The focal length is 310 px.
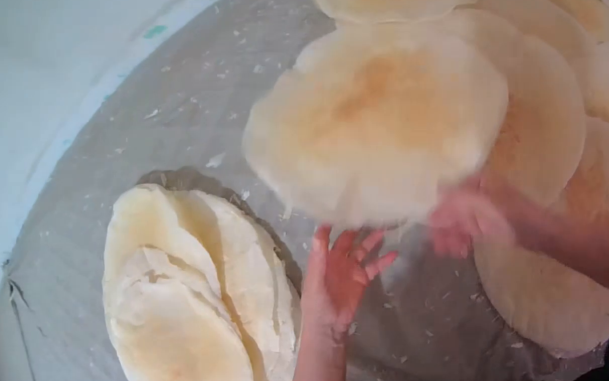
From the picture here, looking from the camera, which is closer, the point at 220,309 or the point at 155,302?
the point at 220,309

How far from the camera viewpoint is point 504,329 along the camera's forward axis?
32.9 centimetres

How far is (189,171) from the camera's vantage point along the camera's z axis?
1.859 ft

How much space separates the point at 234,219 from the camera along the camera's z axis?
0.485 metres

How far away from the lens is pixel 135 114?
0.663 metres

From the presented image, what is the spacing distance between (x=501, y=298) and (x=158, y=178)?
25.44 inches

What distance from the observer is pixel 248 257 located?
45.9 centimetres

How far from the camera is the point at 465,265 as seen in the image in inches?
14.70

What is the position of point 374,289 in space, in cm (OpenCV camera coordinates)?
(9.6, 14.0, 41.4)

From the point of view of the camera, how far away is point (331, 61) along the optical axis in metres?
0.480

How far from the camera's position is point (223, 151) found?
54.6cm

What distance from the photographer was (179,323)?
1.542 feet

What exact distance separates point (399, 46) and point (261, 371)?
55.7 centimetres

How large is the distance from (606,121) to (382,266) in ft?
1.406

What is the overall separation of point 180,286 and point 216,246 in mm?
98

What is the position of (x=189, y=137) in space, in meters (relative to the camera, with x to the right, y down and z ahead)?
(-0.231, -0.104, 0.581)

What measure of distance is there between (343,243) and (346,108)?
0.600 ft

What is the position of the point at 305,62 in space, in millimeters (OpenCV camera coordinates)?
(-4, -222, 505)

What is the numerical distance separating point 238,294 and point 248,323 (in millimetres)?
47
